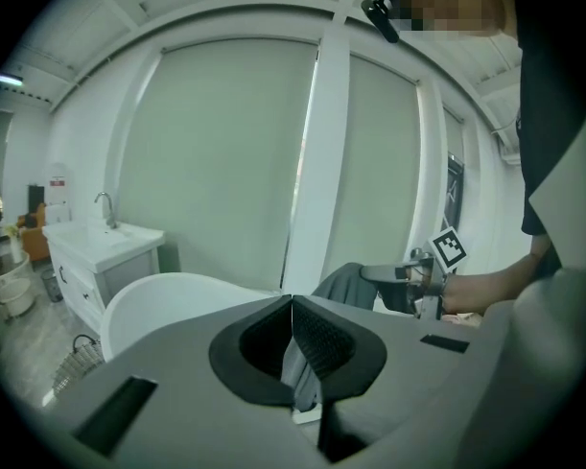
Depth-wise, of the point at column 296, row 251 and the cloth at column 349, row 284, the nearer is the cloth at column 349, row 284.
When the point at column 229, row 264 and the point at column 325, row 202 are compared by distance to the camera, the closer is the point at column 325, row 202.
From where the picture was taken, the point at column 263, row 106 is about 80.5 cm away.
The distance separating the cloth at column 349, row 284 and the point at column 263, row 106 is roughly 118.1 cm.
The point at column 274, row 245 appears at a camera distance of 101.6 cm.
